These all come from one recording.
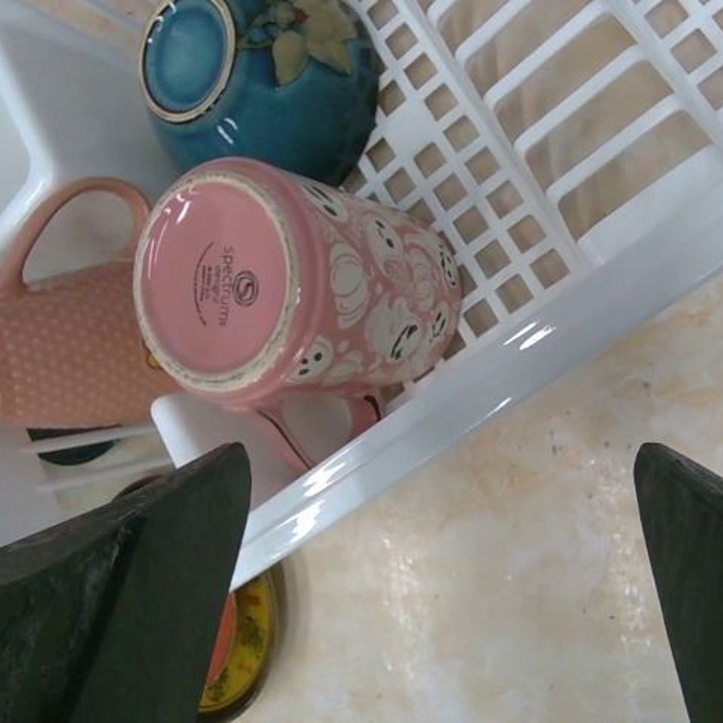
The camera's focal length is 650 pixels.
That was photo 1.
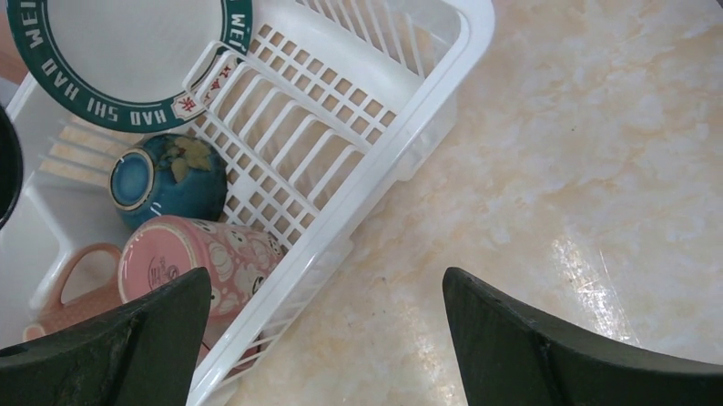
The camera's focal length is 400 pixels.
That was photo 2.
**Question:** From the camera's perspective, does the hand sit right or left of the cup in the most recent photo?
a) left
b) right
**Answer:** b) right

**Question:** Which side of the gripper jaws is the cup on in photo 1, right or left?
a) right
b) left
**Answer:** b) left

